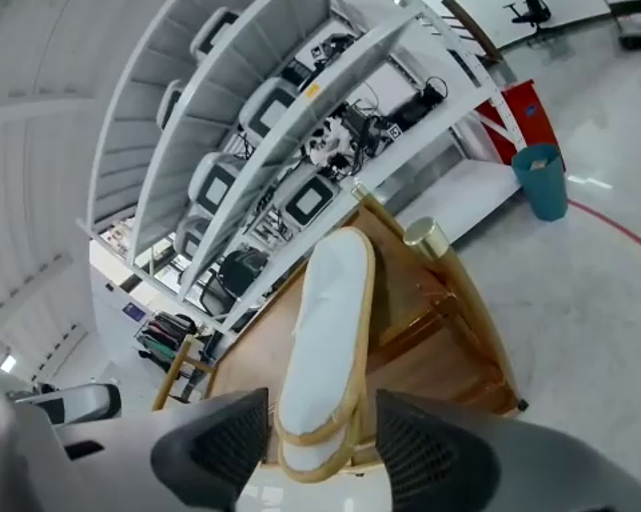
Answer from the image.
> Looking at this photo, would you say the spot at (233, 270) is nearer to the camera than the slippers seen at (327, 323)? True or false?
False.
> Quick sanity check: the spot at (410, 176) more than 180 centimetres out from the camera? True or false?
False.
